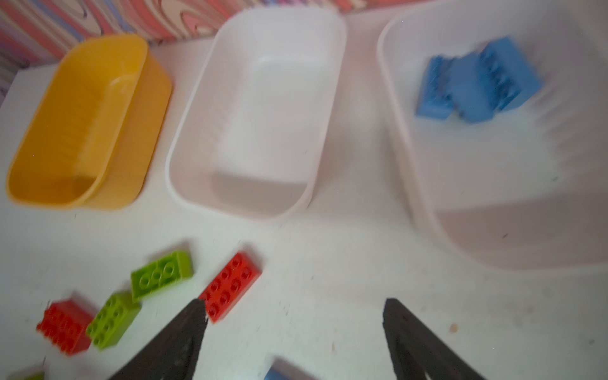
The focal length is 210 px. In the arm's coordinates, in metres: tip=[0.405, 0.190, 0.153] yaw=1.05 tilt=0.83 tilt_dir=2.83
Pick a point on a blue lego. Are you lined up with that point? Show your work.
Blue lego: at (516, 79)
Spot straight below the gripper: (319, 286)
Error right in the picture ≈ 0.202 m
Error up in the picture ≈ 0.175 m
Picture right, in the arm's axes = (cos(yaw), sin(yaw)) = (cos(1.05), sin(1.05)) = (0.498, 0.867)
Picture up, in the arm's axes = (-sin(yaw), cos(yaw)) = (-0.867, 0.498)
Move = error right × picture right + error up × picture up = 0.202 × (0.498, 0.867) + 0.175 × (-0.867, 0.498) = (-0.051, 0.262) m
Target = tip + move = (0.405, 0.190) + (-0.051, 0.262) = (0.354, 0.452) m
Distance to move = √((-0.051)² + 0.262²) = 0.267 m
Lined up (within 0.02 m)? 0.267 ≥ 0.02, so no
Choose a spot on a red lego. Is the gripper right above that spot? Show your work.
Red lego: at (239, 273)
Spot straight below the gripper: (319, 286)
Error right in the picture ≈ -0.082 m
Error up in the picture ≈ 0.013 m
Picture right, in the arm's axes = (cos(yaw), sin(yaw)) = (cos(1.05), sin(1.05)) = (0.498, 0.867)
Picture up, in the arm's axes = (-sin(yaw), cos(yaw)) = (-0.867, 0.498)
Move = error right × picture right + error up × picture up = -0.082 × (0.498, 0.867) + 0.013 × (-0.867, 0.498) = (-0.052, -0.065) m
Target = tip + move = (0.405, 0.190) + (-0.052, -0.065) = (0.353, 0.125) m
Distance to move = √((-0.052)² + (-0.065)²) = 0.083 m
Lined up (within 0.02 m)? 0.083 ≥ 0.02, so no
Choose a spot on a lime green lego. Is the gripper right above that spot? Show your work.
Lime green lego: at (110, 323)
Spot straight below the gripper: (319, 286)
Error right in the picture ≈ -0.235 m
Error up in the picture ≈ -0.037 m
Picture right, in the arm's axes = (cos(yaw), sin(yaw)) = (cos(1.05), sin(1.05)) = (0.498, 0.867)
Picture up, in the arm's axes = (-sin(yaw), cos(yaw)) = (-0.867, 0.498)
Move = error right × picture right + error up × picture up = -0.235 × (0.498, 0.867) + (-0.037) × (-0.867, 0.498) = (-0.085, -0.222) m
Target = tip + move = (0.405, 0.190) + (-0.085, -0.222) = (0.320, -0.032) m
Distance to move = √((-0.085)² + (-0.222)²) = 0.238 m
Lined up (within 0.02 m)? 0.238 ≥ 0.02, so no
